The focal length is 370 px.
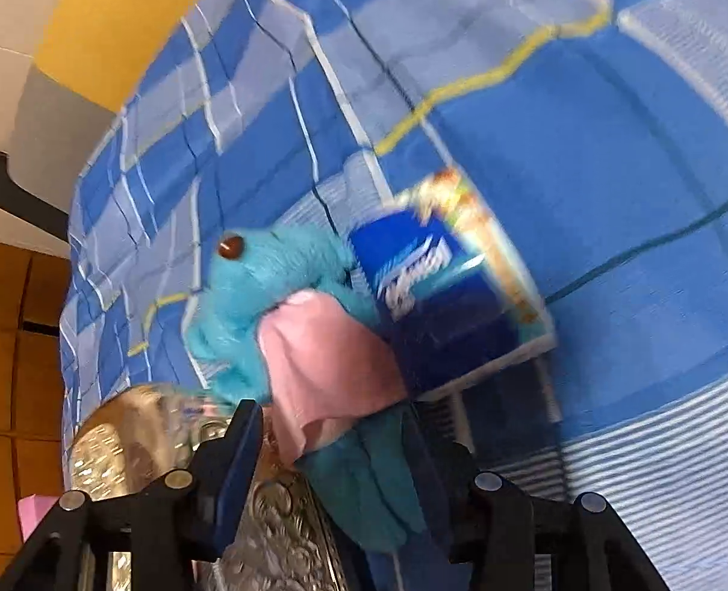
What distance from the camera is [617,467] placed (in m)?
0.092

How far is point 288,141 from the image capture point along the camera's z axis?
0.776 feet

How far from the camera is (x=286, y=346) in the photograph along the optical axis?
13.2 cm

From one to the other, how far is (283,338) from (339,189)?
95 millimetres

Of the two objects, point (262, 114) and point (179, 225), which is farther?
point (179, 225)

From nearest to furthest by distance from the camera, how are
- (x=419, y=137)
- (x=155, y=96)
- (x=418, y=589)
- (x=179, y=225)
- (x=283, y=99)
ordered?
(x=418, y=589) < (x=419, y=137) < (x=283, y=99) < (x=179, y=225) < (x=155, y=96)

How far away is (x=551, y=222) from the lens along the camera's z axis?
0.126 metres

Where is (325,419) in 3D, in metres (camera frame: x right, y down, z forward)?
(-0.013, 0.043, 0.124)

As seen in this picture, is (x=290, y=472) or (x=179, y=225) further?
(x=179, y=225)

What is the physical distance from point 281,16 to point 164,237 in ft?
0.865

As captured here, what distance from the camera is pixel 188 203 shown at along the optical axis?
1.023 ft

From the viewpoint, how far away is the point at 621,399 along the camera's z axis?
98 millimetres

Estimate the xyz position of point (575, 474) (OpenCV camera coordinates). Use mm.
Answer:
(74, 59, 101)

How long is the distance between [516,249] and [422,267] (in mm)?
39

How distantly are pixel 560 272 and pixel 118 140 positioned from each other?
0.646 m

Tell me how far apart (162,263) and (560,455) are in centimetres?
33.4

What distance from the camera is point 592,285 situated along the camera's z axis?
11.3cm

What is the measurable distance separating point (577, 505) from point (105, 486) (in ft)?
0.461

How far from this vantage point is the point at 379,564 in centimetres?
11.8

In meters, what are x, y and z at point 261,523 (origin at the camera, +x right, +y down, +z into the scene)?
(-0.033, 0.076, 0.103)

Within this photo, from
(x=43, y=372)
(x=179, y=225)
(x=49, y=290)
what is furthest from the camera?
(x=49, y=290)

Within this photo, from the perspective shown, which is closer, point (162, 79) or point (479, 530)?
point (479, 530)

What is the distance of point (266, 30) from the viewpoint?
12.64 inches
